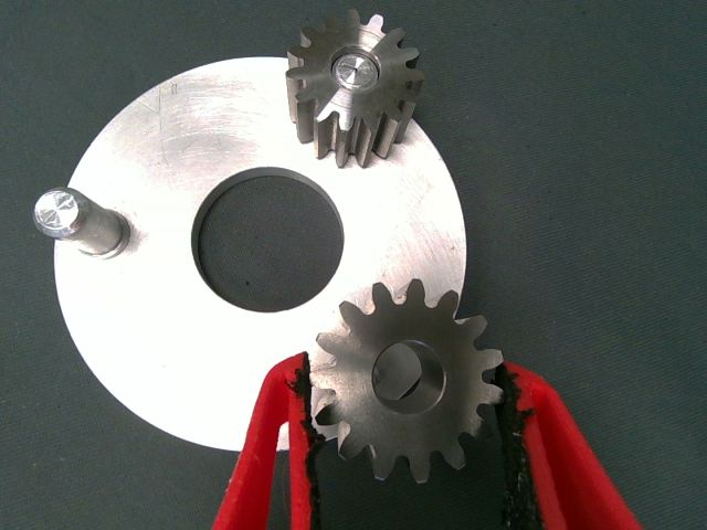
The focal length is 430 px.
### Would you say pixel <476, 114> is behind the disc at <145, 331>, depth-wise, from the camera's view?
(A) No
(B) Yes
B

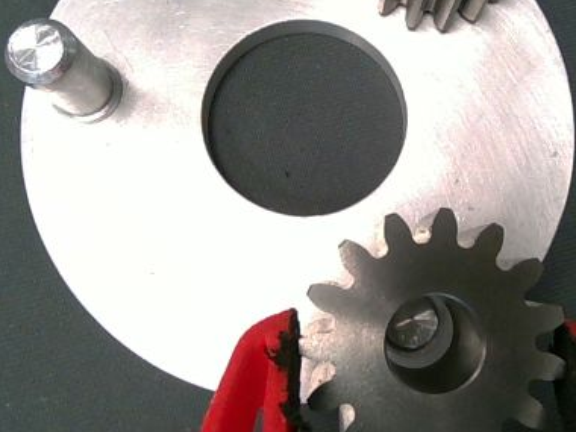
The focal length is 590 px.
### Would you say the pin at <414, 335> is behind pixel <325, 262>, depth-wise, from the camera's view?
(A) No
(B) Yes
A

